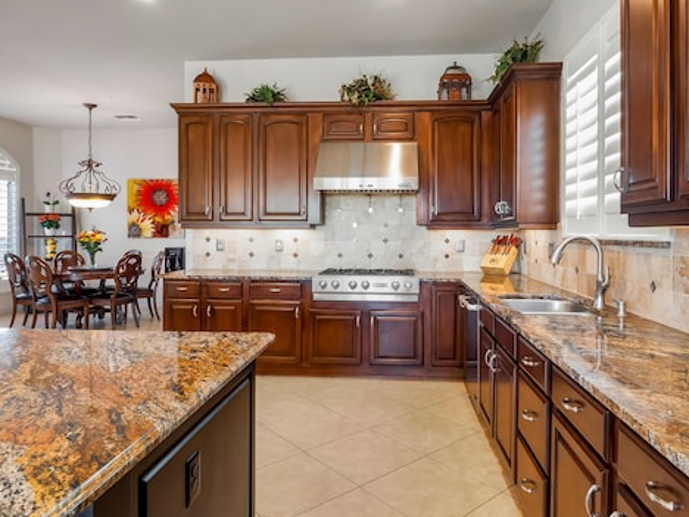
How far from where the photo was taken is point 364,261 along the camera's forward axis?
15.5 feet

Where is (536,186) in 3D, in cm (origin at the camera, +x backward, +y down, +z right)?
(-316, -50, 134)

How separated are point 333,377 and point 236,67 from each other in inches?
128

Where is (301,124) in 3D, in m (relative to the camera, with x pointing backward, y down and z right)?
(-4.41, -1.28, -0.40)

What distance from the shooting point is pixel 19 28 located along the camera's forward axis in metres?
4.10

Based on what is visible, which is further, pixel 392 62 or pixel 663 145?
pixel 392 62

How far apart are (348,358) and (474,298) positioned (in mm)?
1436

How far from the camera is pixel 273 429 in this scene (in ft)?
10.5

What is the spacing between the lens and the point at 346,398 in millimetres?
3747

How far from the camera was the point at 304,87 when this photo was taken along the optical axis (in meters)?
4.69

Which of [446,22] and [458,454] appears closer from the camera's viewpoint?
[458,454]

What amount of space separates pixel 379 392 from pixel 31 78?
207 inches

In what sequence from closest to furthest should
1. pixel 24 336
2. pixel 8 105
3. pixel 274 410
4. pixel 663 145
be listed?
pixel 663 145 → pixel 24 336 → pixel 274 410 → pixel 8 105

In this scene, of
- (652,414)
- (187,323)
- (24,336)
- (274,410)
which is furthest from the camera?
(187,323)

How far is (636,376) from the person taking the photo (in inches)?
51.0

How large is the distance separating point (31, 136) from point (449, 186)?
7386 mm

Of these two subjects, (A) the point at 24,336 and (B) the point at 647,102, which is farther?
(A) the point at 24,336

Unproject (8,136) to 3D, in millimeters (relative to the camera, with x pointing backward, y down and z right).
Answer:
(-7566, -1934, -5272)

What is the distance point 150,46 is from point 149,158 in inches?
149

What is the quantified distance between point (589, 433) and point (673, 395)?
27cm

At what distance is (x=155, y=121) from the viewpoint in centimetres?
750

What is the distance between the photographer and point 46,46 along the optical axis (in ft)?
14.8

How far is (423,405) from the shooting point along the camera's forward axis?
11.7ft
